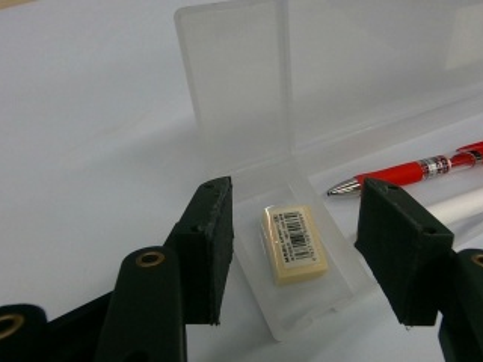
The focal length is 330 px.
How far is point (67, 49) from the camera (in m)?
0.224
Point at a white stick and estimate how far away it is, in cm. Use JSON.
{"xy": [470, 204], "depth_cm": 16.6}
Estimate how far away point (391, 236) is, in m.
0.083
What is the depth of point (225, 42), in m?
0.122
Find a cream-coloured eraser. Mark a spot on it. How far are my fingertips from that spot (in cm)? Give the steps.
Where the fingertips would meet: pixel (296, 203), depth: about 11.4 cm
Cream-coloured eraser: pixel (296, 252), depth: about 14.1 cm
Forward = object depth - fingertip depth = 14.1 - 11.4 = 2.7 cm
Right of the fingertips: about 0.2 cm
Down from the fingertips: about 2.3 cm
Straight-line distance = sqrt(forward^2 + right^2 + down^2) = sqrt(2.7^2 + 0.2^2 + 2.3^2) = 3.6 cm
